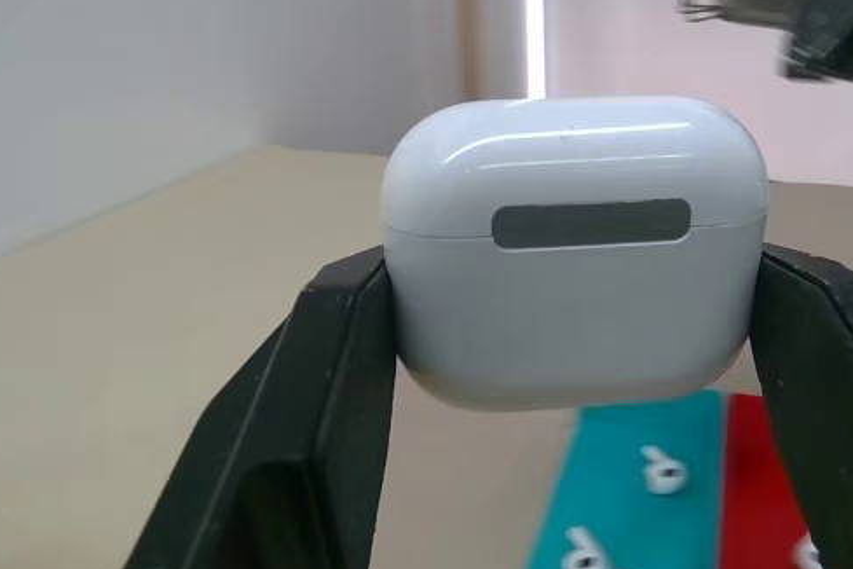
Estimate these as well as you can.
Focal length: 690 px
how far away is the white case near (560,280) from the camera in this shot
8.6 centimeters

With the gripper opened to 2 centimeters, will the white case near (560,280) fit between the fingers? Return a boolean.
false

